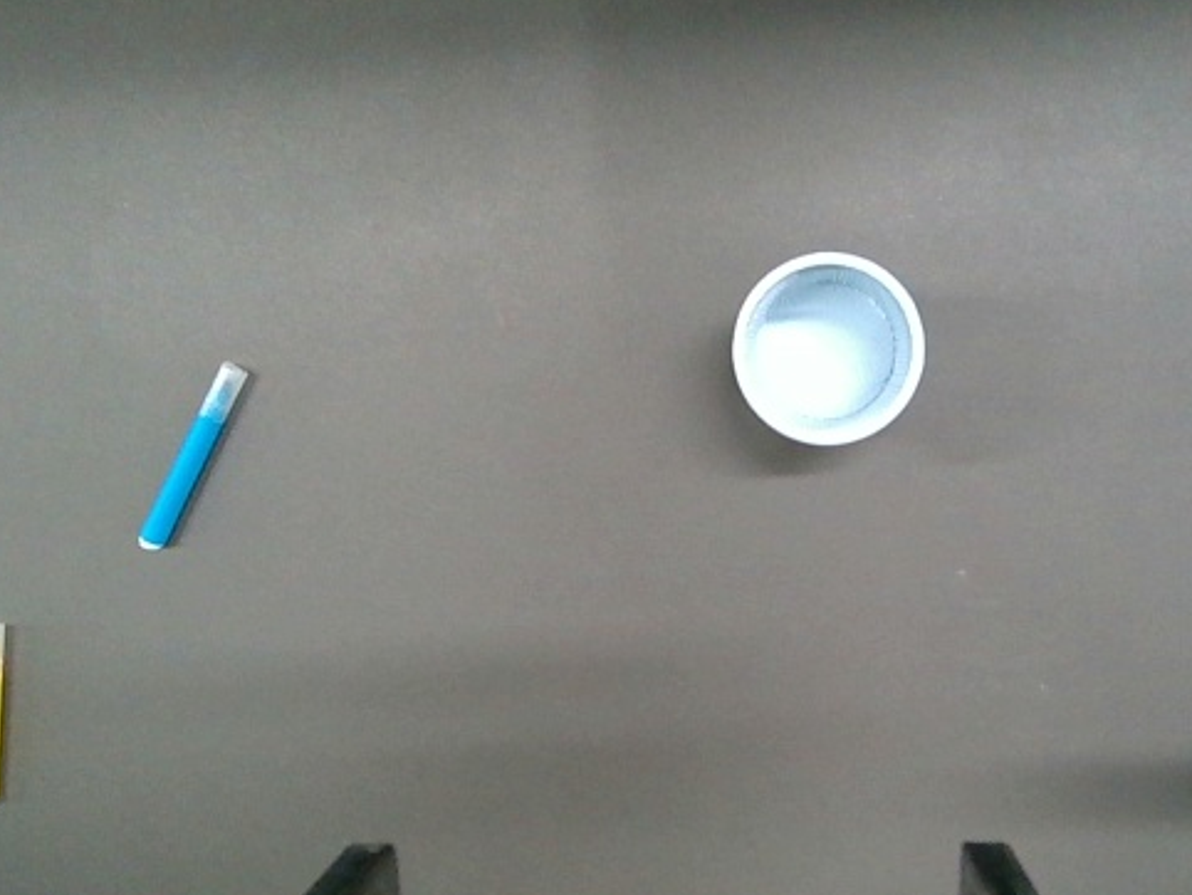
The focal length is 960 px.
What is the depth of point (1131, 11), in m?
0.504
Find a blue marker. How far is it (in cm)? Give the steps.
Position in the image: (204, 436)
Opposite edges: (148, 550), (236, 368)
Span in pixels = √((236 - 148)² + (550 - 368)²) = 202 px
Actual span ≈ 13.2 cm
Distance = focal length × actual span / span in pixels = 960 × 13.2 / 202 = 62.7 cm
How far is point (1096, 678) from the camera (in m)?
0.575
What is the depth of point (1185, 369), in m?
0.536
